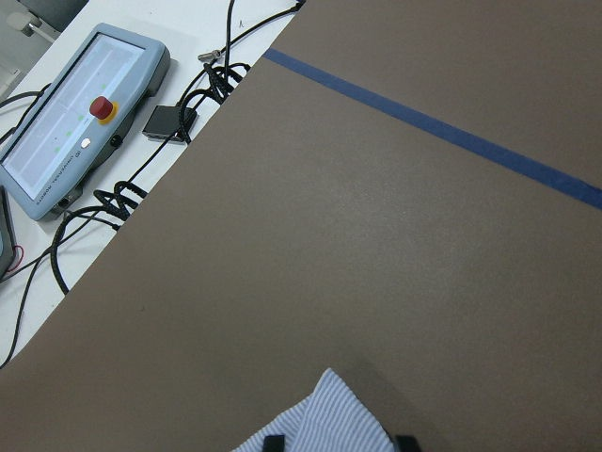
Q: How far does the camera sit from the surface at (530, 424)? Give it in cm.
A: 18.4 cm, roughly.
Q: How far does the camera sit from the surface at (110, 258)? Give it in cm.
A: 35.2 cm, roughly.
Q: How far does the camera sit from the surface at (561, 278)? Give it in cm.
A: 20.2 cm, roughly.
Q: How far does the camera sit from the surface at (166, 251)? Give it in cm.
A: 32.6 cm, roughly.
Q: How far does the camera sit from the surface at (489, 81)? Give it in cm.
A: 26.2 cm, roughly.
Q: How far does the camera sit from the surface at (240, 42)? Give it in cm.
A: 58.3 cm, roughly.
